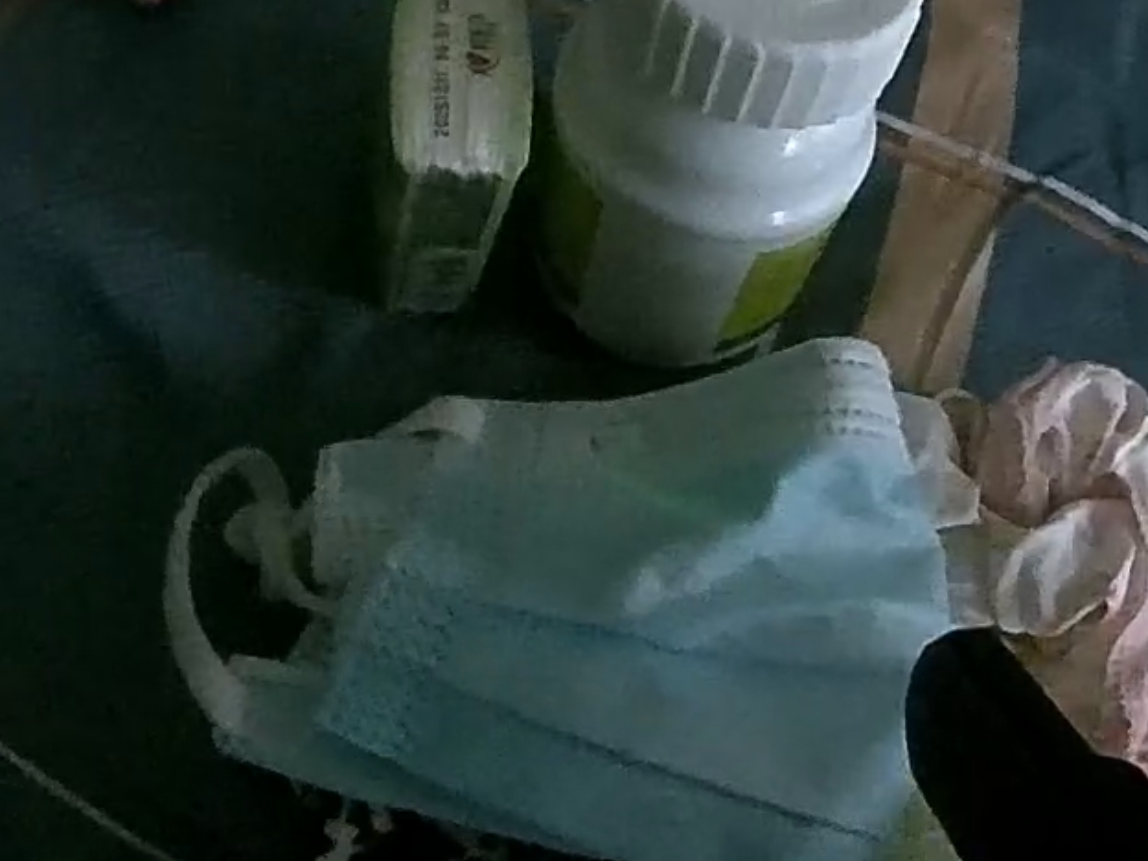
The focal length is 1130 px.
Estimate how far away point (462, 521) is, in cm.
14.4
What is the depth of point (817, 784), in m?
0.12
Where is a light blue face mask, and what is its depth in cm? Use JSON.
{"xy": [613, 615], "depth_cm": 13.0}
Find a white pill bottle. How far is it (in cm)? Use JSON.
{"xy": [723, 100], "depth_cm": 15.5}
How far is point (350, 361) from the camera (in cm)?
21.8
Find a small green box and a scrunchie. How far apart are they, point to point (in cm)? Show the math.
Small green box: pixel (457, 118), depth ≈ 17.9 cm
Scrunchie: pixel (1091, 523), depth ≈ 14.9 cm
Offset across the image ≈ 11.6 cm
Depth offset = 17.9 - 14.9 = 3.0 cm
Straight-line distance = √(offset across the image² + depth offset²) = √(11.6² + 3.0²) = 12.0 cm
